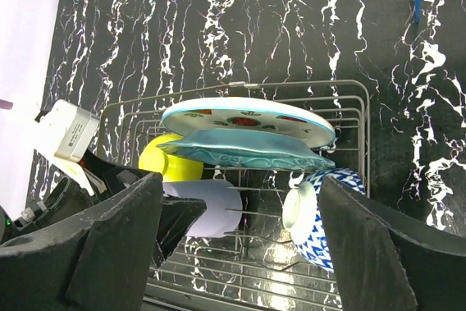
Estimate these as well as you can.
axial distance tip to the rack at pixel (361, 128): 0.21 metres
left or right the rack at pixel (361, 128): Right
